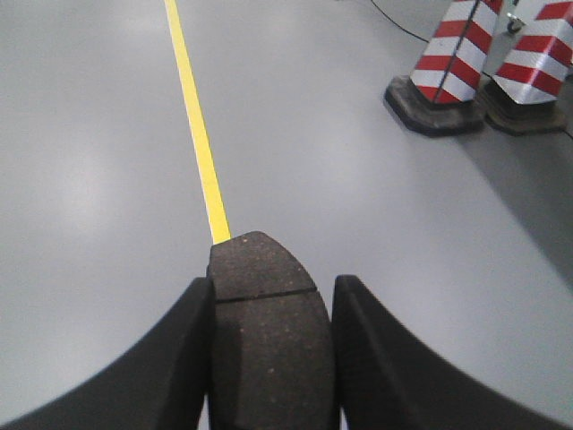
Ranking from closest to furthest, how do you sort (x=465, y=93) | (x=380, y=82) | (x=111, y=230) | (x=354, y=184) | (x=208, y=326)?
(x=208, y=326) < (x=111, y=230) < (x=354, y=184) < (x=465, y=93) < (x=380, y=82)

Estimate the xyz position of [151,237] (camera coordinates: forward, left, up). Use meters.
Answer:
(1.316, 0.373, -0.127)

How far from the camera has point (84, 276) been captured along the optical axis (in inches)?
47.58

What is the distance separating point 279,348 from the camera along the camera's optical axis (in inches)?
5.01

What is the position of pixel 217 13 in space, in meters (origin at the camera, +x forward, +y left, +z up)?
(2.317, 0.312, 0.953)

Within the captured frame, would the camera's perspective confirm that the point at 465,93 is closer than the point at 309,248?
No

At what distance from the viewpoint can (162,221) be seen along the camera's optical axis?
4.456ft

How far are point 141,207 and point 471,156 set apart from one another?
1.246 m

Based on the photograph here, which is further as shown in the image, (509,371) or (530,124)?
(530,124)

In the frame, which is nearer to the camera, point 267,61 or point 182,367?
point 182,367

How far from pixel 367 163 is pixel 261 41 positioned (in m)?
0.927

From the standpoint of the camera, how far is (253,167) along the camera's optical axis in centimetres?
156.8

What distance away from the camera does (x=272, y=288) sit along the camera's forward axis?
0.478 ft

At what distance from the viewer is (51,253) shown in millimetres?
1246

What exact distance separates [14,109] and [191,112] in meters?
0.639

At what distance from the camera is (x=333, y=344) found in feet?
0.424

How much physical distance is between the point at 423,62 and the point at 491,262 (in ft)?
2.845

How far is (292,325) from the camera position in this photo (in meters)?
0.133

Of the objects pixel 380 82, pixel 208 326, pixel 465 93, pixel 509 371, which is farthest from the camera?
pixel 380 82

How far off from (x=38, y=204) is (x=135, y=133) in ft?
1.375

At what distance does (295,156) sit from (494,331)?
84.9 cm

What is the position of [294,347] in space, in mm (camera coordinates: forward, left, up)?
(127, -5, -44)

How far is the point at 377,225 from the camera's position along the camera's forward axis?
1.442 metres
